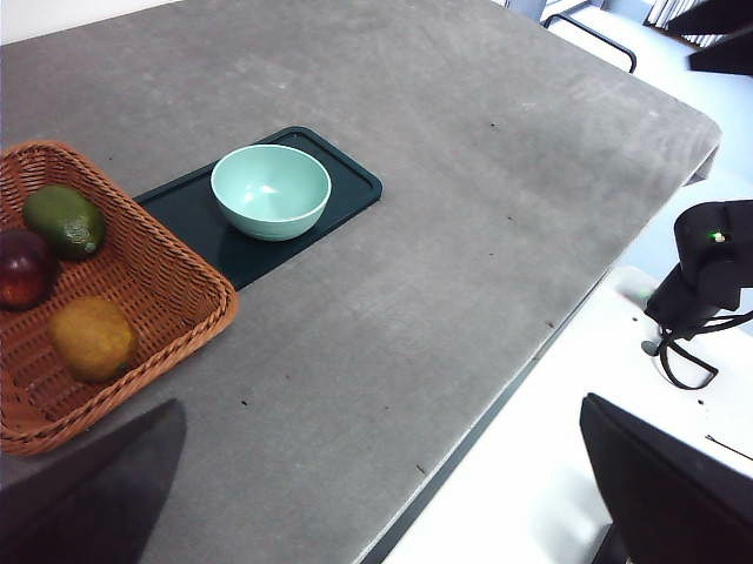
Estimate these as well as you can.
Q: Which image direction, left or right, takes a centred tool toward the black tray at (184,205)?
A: Left
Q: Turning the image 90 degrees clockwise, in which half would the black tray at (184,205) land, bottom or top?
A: Top
